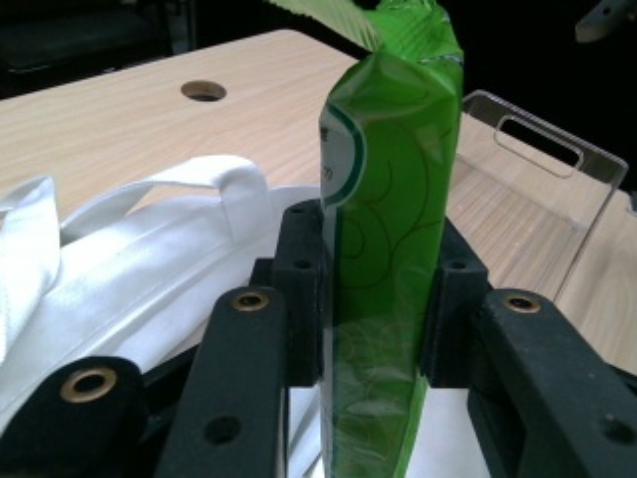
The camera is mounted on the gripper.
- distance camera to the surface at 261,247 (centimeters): 23.9
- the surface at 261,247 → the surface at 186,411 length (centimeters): 18.7
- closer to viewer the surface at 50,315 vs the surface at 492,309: surface at 492,309
